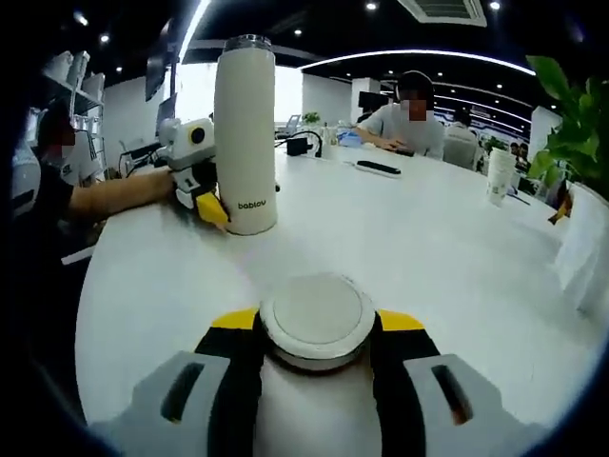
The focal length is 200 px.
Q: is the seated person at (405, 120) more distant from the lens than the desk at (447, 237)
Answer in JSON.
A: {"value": true}
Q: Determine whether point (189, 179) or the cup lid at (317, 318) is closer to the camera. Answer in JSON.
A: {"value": "cup lid at (317, 318)"}
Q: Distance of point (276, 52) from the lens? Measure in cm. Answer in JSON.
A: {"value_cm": 337.4}
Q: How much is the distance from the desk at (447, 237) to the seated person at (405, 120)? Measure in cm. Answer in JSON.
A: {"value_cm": 98.1}
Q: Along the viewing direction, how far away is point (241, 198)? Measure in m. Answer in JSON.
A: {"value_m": 0.194}
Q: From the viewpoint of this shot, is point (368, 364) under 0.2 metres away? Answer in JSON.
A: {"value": true}
